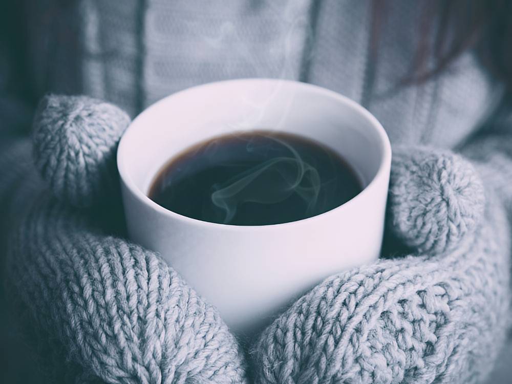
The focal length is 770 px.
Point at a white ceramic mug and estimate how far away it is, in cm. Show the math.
Pixel: (271, 249)
Edge pixels: (121, 179), (383, 210)
Span in pixels = sqrt((383 - 121)^2 + (210 - 179)^2) = 264 px
Actual span: about 8.0 cm
Distance from the camera = focal length * actual span / span in pixels = 770 * 8.0 / 264 = 23.3 cm
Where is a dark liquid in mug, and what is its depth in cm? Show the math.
Pixel: (254, 179)
Edge pixels: (151, 186), (356, 176)
Span in pixels = sqrt((356 - 151)^2 + (186 - 176)^2) = 205 px
Actual span: about 7.2 cm
Distance from the camera = focal length * actual span / span in pixels = 770 * 7.2 / 205 = 27.0 cm
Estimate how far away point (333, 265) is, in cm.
23.1
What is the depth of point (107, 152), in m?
0.252
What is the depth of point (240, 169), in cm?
27.8
